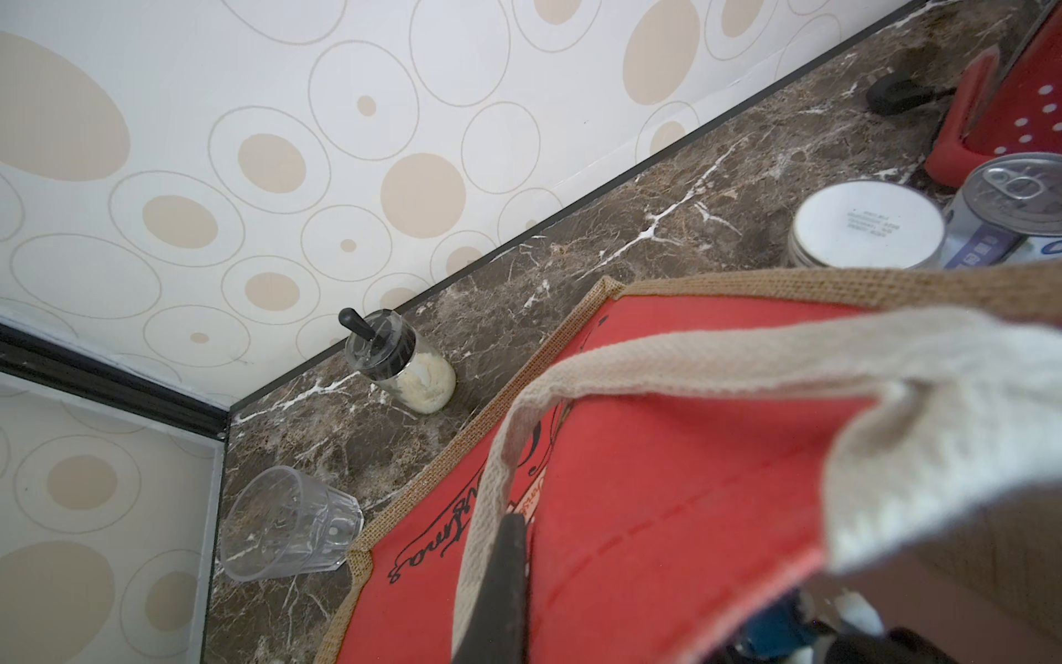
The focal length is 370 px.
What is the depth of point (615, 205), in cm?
48.7
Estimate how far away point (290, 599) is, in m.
0.37
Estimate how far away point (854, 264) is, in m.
0.25
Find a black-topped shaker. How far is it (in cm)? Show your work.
Location: (402, 368)
Edges: (374, 383), (414, 330)
Span in pixels = sqrt((414 - 374)^2 + (383 - 330)^2) = 66 px
Real span ≈ 6.0 cm
Distance = focal length * real span / span in pixels = 370 * 6.0 / 66 = 33.6 cm
